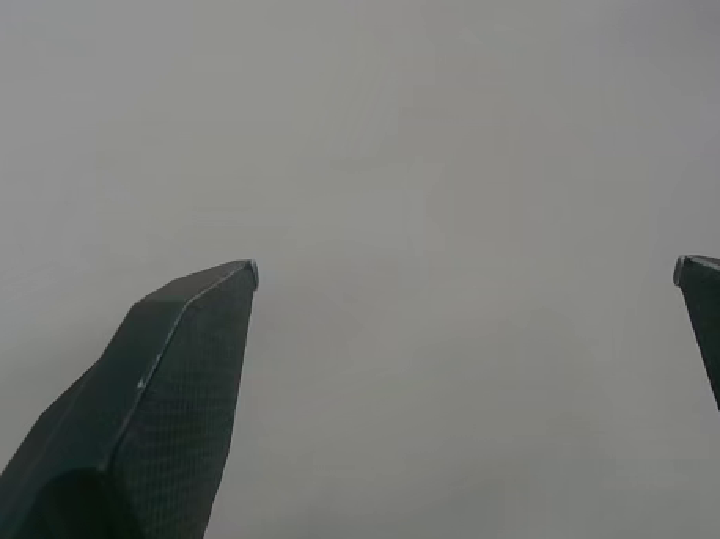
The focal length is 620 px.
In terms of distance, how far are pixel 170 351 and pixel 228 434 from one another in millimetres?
22

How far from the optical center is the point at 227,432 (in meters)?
0.085

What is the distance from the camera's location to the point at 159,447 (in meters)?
0.066

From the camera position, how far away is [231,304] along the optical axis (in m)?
0.090

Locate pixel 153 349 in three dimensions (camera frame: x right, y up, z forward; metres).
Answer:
(-0.022, -0.008, 0.068)

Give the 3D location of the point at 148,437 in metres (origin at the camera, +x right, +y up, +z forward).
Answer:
(-0.021, -0.017, 0.064)

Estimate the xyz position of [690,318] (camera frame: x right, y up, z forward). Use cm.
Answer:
(5.2, -0.8, 9.5)

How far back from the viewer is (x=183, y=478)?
0.232 ft

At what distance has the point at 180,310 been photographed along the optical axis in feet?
0.242

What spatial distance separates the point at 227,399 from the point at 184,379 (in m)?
0.015

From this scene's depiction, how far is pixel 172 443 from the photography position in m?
0.068

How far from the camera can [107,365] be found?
67 millimetres

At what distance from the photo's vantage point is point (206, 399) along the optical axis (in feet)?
0.257

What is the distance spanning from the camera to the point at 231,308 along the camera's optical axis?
0.090 metres
